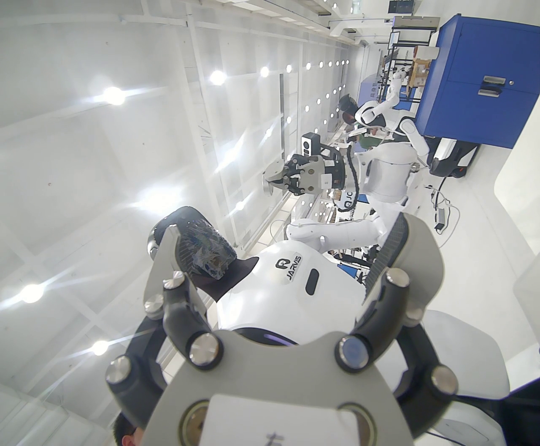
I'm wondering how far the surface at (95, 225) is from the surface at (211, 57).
roughly 373.1 centimetres
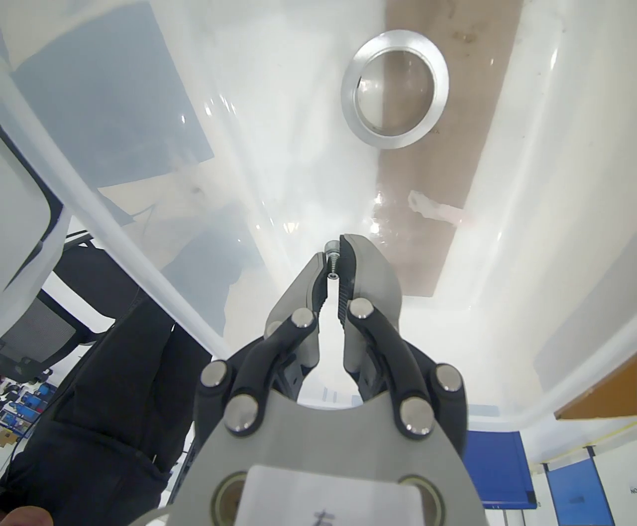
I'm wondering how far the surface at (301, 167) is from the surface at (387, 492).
roughly 15.5 centimetres
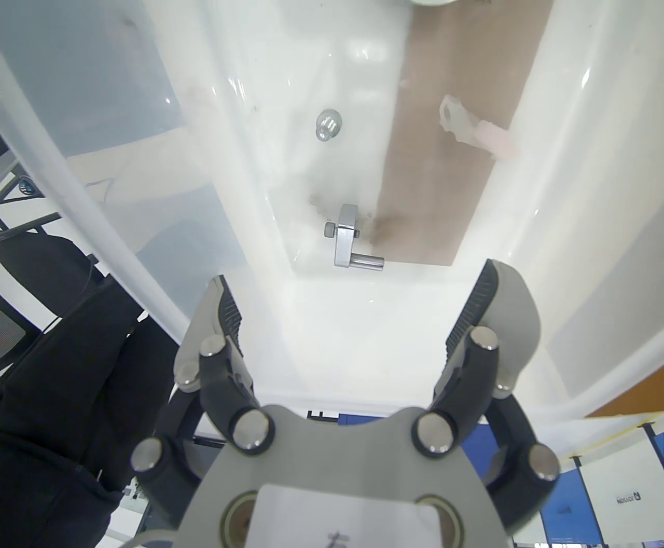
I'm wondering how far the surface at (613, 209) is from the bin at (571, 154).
roughly 5.8 centimetres
